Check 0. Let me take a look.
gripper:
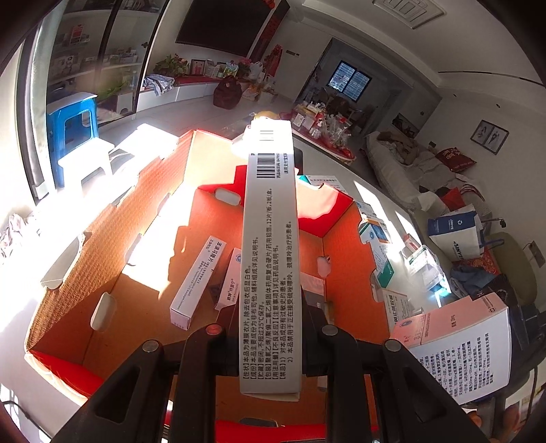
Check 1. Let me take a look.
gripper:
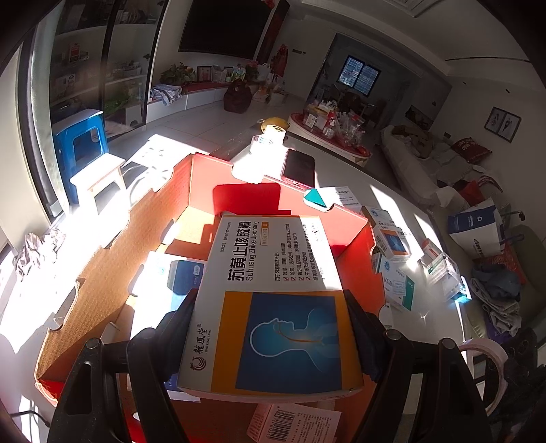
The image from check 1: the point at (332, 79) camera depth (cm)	451.2
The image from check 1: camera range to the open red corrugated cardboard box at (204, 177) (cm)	25.3
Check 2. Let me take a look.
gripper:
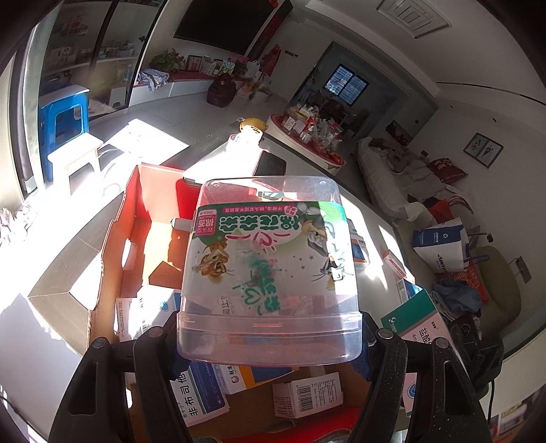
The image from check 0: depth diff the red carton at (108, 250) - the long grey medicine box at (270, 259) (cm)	6.1
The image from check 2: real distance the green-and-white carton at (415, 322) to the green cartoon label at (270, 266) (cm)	19.0
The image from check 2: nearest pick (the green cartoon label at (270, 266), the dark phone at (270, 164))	green cartoon label
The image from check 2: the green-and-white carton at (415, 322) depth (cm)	16.5
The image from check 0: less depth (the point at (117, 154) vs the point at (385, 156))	point at (117, 154)
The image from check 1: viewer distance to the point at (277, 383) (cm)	7.0
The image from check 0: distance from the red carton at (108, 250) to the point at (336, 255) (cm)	27.8
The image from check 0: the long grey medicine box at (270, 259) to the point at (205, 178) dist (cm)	24.0
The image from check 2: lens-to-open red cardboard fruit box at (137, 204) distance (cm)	23.2
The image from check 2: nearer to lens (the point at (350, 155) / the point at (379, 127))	point at (350, 155)
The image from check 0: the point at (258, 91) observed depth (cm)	299.2
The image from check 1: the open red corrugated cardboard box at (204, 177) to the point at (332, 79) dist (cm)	635.4
